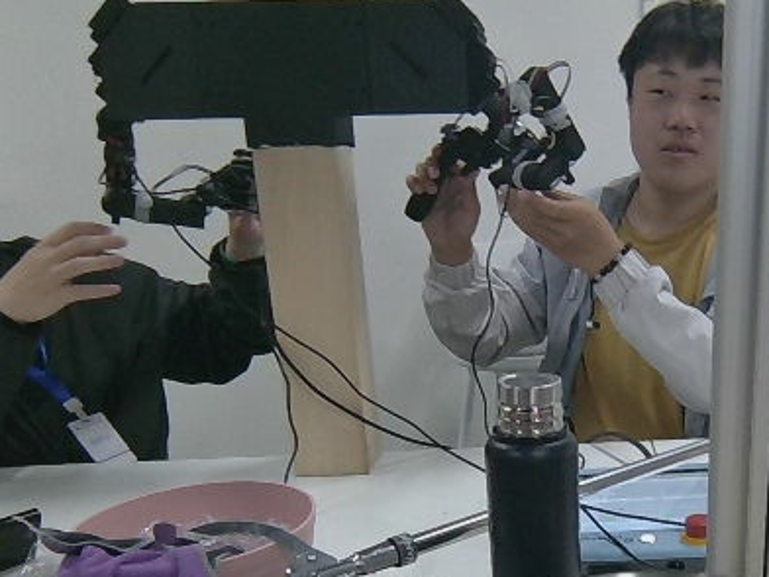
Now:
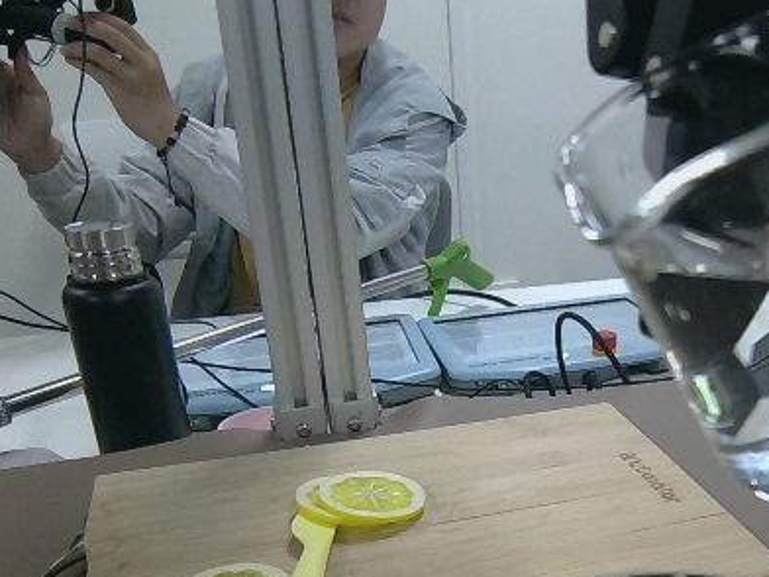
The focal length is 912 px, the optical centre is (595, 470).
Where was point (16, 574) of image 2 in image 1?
out of view
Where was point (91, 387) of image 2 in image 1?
[499, 540]
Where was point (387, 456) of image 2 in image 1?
out of view
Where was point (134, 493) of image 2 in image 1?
out of view
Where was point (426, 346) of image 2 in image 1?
out of view
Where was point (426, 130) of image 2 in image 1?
out of view
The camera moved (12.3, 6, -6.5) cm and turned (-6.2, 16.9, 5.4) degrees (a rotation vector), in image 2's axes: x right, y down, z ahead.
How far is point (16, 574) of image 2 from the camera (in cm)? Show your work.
Same point in image 1: out of view, so can't triangulate
Estimated depth ≈ 47.4 cm
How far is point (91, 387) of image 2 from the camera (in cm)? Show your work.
Same point in image 1: (499, 540)
Lens distortion: small
Corrected for the turn = (499, 540) rotated by (6.2, -16.9, -5.4) degrees = (214, 465)
Shift in x = 214 − 91 = 123 px
Pixels from centre = 214 − 595 = -381 px
Depth = (focal length × move right − pixels from centre × move ahead) ÷ shift = (912 × 12.3 − (-381) × (-6.5)) ÷ 123 = (11217.6 − 2476.5) ÷ 123 = 8741.1 ÷ 123 = 71.1 cm
